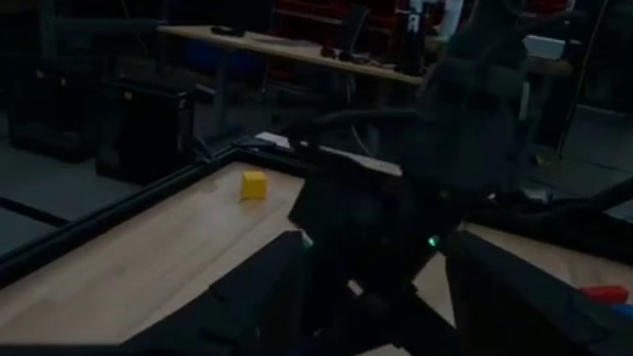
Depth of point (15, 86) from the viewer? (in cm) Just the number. 276.1
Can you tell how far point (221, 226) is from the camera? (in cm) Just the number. 58.1
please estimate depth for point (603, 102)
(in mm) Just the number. 4713
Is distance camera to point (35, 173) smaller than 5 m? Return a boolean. true
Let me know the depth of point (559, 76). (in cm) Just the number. 228.8
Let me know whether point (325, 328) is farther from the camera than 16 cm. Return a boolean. true
